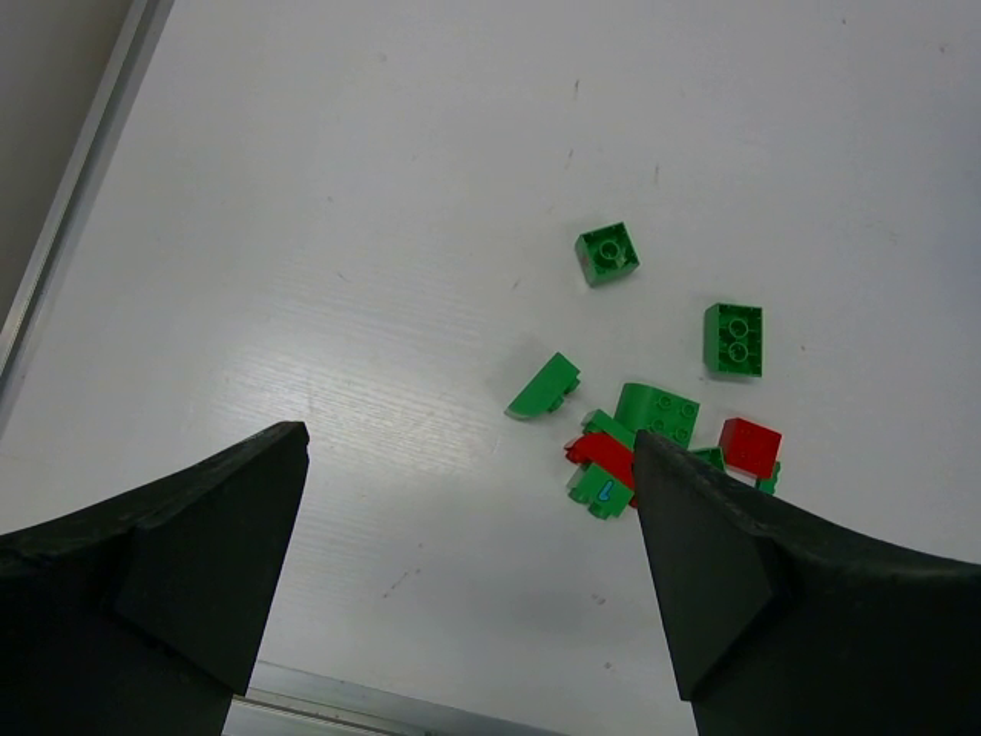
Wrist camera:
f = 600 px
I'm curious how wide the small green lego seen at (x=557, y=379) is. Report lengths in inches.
Close to 0.9 inches.
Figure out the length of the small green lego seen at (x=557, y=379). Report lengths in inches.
It measures roughly 1.7 inches.
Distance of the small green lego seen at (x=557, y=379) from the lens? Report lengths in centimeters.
Depth: 36.9 centimeters.
